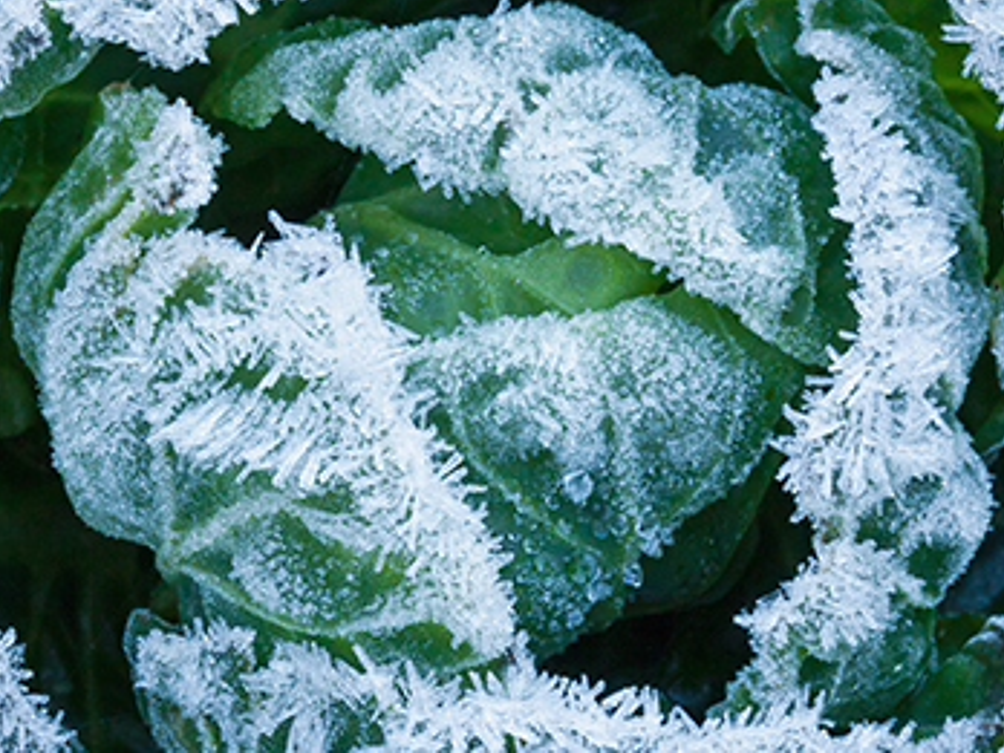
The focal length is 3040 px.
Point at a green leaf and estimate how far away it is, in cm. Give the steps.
Position in the image: (584, 145)
Edge pixels: (278, 47), (832, 238)
Apparent size = √((832 − 278)² + (238 − 47)²) = 586 px
True size ≈ 5.8 cm
Distance from the camera = focal length × true size ÷ apparent size = 3040 × 5.8 ÷ 586 = 30.1 cm
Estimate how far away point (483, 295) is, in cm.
30.0
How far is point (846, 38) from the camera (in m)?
0.304
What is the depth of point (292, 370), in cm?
28.5
